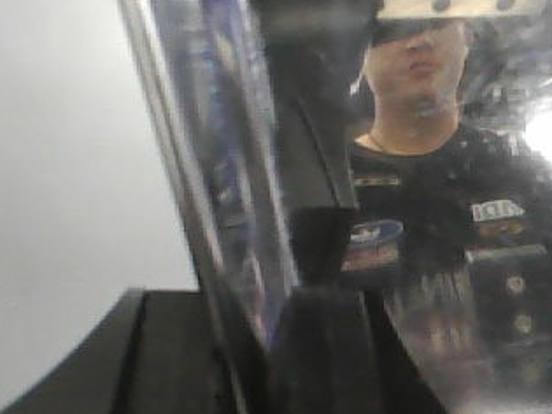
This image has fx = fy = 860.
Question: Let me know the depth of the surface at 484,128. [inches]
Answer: 7.8

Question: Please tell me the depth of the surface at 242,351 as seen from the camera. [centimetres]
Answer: 11.0

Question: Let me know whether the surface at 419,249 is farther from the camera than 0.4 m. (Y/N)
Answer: N

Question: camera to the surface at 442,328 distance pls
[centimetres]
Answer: 22.7

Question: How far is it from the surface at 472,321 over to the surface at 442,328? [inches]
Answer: 0.3

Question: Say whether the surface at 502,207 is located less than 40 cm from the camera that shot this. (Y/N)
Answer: Y

